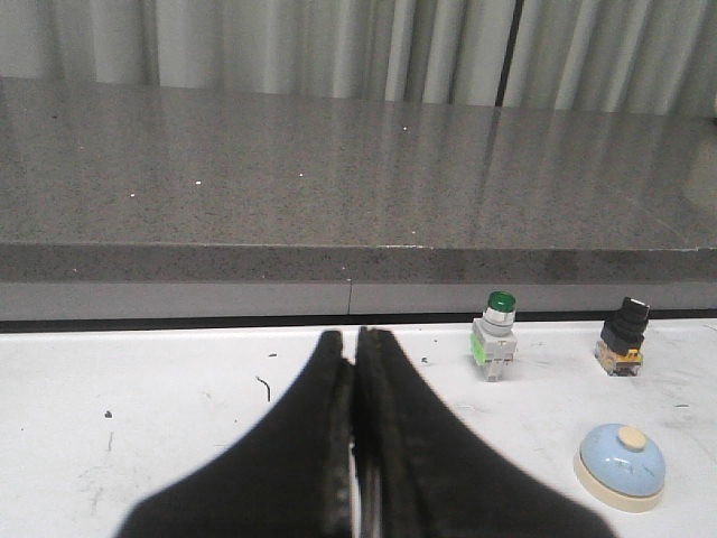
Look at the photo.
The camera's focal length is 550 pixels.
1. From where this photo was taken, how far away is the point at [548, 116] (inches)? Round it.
44
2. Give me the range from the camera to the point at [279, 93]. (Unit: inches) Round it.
43
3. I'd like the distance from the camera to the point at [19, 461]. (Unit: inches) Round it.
16
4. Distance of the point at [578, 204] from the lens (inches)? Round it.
27
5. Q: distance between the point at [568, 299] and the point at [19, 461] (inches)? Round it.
21
